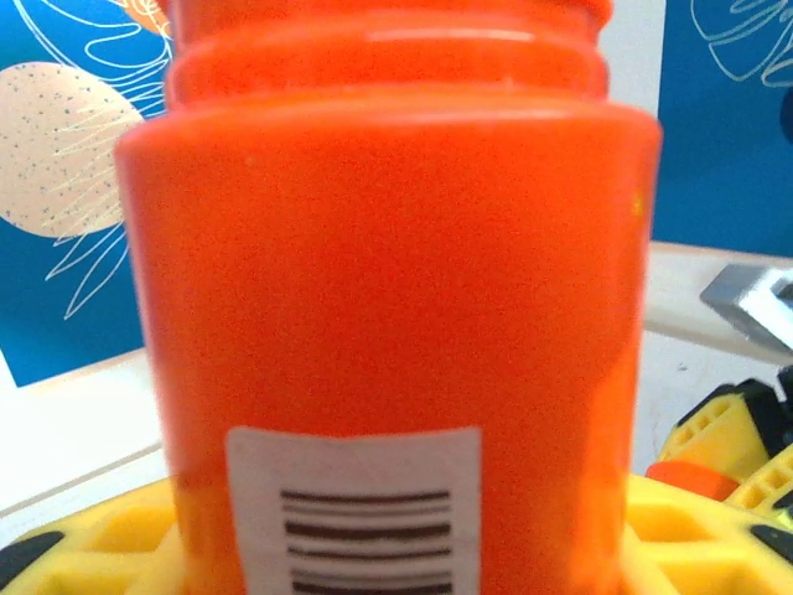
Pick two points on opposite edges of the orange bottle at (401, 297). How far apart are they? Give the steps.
Real size ≈ 5.4 cm
Opposite edges: (140, 297), (641, 297)
Apparent size = 641 − 140 = 501 px
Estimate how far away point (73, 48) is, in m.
0.477
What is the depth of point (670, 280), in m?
0.762
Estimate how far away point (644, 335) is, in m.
0.750
